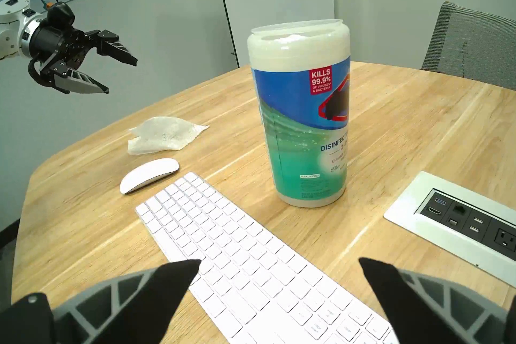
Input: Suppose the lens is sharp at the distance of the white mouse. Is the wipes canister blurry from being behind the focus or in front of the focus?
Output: in front of the focus
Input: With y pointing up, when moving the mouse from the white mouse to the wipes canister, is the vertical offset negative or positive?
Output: positive
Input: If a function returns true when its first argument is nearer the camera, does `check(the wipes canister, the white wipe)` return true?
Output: yes
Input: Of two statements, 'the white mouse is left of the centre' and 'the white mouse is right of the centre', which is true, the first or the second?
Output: the first
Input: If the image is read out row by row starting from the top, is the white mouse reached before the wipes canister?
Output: no
